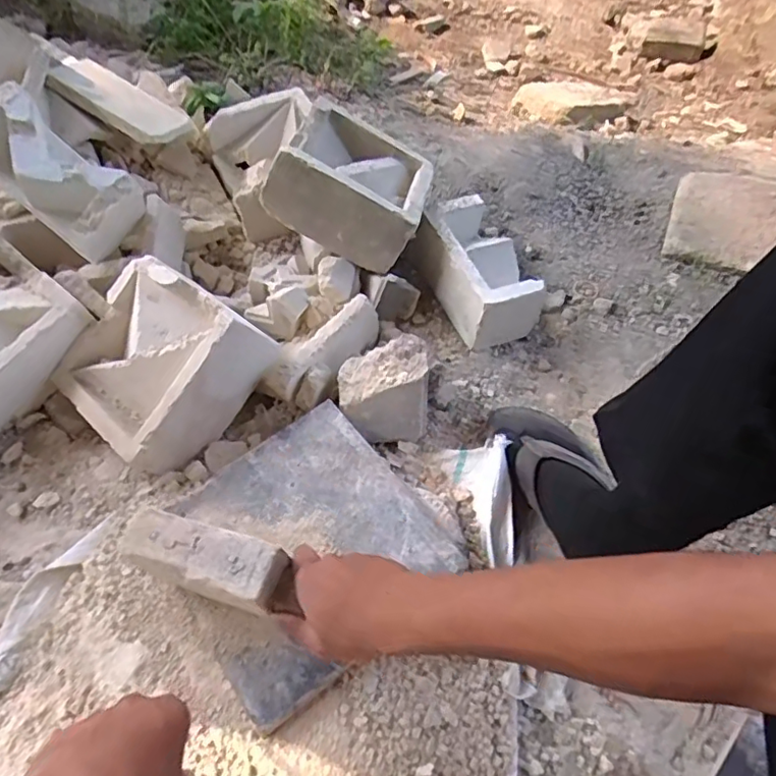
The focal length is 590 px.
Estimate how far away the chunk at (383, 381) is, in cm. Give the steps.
Edge pixels: (403, 333), (403, 441)
Physical size ≈ 13.3 cm
Size in pixels = 441 - 333 = 108 px
Distance from the camera = focal length · physical size / size in pixels = 590 · 13.3 / 108 = 72.7 cm
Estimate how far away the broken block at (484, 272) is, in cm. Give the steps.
Edge pixels: (432, 206), (521, 338)
Physical size ≈ 23.3 cm
Size in pixels = √((521 - 432)² + (338 - 206)²) = 159 px
Distance from the camera = focal length · physical size / size in pixels = 590 · 23.3 / 159 = 86.5 cm
